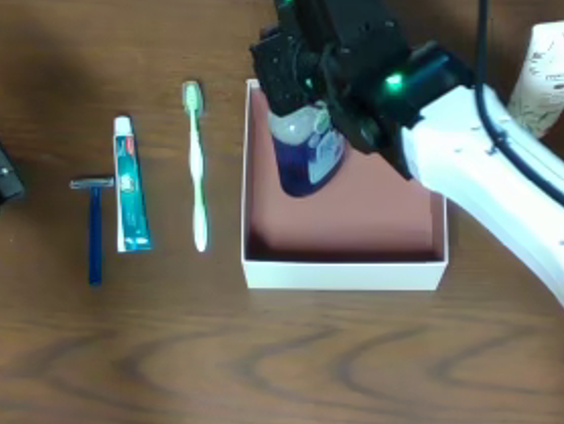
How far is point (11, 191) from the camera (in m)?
0.67
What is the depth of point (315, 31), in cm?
65.3
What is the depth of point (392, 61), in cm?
65.3
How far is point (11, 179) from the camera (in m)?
0.66
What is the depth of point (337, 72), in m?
0.68
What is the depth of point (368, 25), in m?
0.64
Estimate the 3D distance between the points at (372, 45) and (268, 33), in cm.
14.6
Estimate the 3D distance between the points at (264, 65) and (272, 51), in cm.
1.3
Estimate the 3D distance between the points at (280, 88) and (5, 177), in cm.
23.3
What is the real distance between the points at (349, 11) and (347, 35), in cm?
1.6
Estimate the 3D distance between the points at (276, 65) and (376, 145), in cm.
17.2
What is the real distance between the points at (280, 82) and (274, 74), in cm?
0.9
